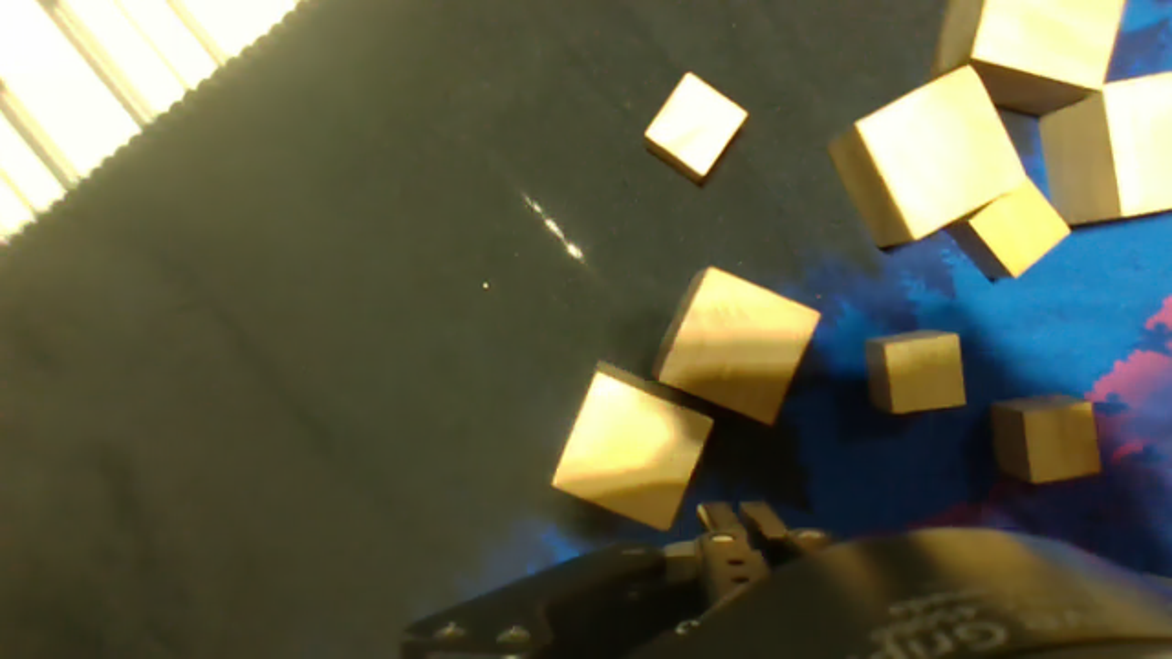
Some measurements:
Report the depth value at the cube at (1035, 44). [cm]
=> 31.0 cm
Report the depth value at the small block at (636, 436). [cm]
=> 32.3 cm
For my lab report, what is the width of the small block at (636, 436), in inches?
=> 1.9 in
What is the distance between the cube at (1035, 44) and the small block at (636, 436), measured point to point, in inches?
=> 8.3 in
